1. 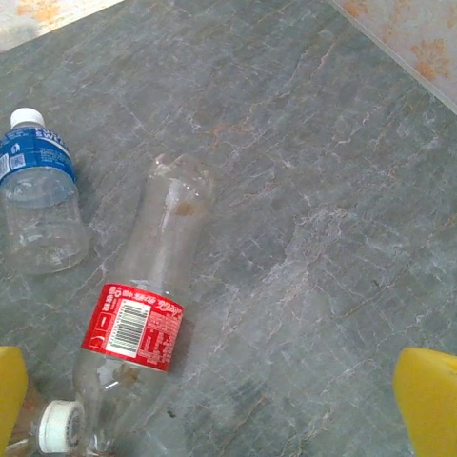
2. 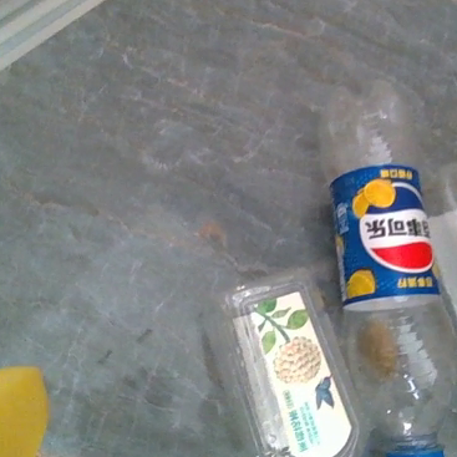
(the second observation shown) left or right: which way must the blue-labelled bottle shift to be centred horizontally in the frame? left
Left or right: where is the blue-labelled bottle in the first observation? left
